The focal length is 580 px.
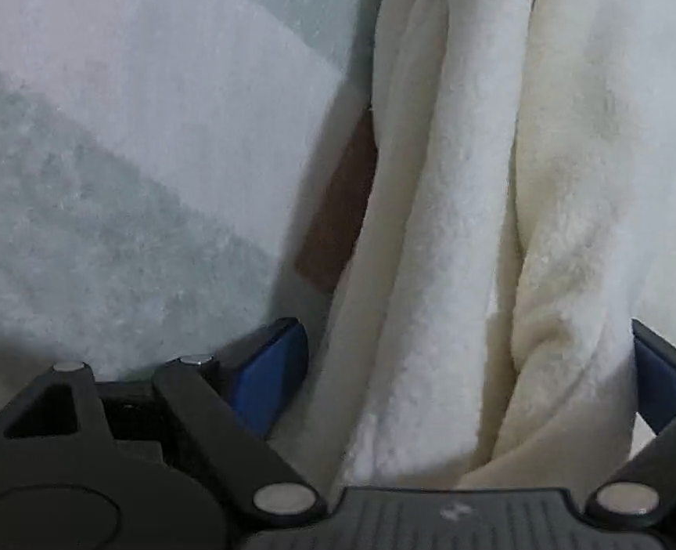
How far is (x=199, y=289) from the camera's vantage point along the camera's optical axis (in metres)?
0.15

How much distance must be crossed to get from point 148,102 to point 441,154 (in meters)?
0.08

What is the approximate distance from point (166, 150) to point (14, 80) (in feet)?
0.15

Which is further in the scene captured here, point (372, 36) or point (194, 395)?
point (372, 36)

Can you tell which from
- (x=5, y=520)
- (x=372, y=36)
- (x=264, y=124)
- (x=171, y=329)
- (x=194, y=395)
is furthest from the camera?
(x=372, y=36)

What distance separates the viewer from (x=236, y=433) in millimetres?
84

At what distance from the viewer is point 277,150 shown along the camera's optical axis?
166mm

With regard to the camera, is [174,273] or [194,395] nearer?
[194,395]

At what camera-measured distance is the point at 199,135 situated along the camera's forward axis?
0.15m

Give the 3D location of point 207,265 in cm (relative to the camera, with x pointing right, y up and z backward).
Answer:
(-3.4, 0.2, -14.9)

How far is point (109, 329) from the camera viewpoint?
13.2 cm

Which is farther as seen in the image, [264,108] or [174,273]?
[264,108]

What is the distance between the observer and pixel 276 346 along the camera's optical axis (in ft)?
0.44

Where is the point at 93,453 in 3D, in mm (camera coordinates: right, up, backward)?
(-35, -25, -74)

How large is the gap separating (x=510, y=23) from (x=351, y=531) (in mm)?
131

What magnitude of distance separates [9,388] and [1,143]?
0.181ft

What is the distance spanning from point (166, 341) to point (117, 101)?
61mm

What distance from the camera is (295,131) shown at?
17.0cm

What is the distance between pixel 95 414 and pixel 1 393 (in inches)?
1.86

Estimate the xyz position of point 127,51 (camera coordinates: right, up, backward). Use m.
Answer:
(-0.059, 0.057, -0.141)

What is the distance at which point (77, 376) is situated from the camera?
9.8 centimetres

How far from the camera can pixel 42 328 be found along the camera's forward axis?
122 mm

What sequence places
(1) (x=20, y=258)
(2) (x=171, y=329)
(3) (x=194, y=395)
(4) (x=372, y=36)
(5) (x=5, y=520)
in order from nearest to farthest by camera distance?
(5) (x=5, y=520) → (3) (x=194, y=395) → (1) (x=20, y=258) → (2) (x=171, y=329) → (4) (x=372, y=36)
